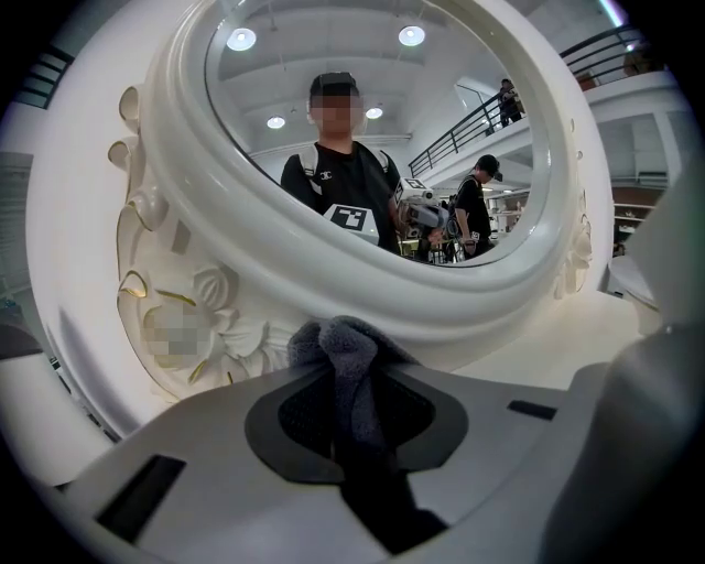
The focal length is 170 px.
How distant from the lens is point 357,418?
0.080m

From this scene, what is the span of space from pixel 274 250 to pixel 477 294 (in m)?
0.124

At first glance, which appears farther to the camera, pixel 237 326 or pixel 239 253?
pixel 237 326

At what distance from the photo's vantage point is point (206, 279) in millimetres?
79

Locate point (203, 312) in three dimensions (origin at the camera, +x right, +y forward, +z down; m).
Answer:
(-0.091, 0.082, 0.020)

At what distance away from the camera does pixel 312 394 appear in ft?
0.222

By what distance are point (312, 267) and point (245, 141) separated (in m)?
6.257

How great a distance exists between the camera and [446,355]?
12.3 cm

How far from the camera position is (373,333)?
93mm

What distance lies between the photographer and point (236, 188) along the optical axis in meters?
0.062

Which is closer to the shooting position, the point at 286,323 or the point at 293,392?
the point at 293,392

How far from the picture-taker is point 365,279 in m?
0.080

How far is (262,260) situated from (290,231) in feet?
0.062

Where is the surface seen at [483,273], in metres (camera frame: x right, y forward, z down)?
(0.105, 0.113, -0.005)

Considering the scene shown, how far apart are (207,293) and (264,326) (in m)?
0.041

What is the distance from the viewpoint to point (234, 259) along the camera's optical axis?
0.231 feet

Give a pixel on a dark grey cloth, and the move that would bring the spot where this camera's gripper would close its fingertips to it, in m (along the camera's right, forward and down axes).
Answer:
[344, 350], offset (-0.012, -0.022, -0.014)
